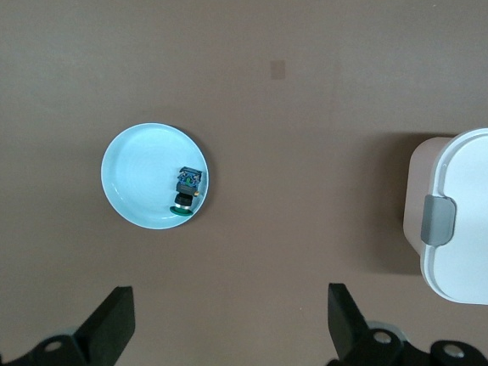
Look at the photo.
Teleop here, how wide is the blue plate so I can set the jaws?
Close to 7.3 in.
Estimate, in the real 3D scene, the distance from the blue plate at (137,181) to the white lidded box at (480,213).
I get 20.5 in.
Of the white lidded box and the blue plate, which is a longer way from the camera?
The blue plate is further.
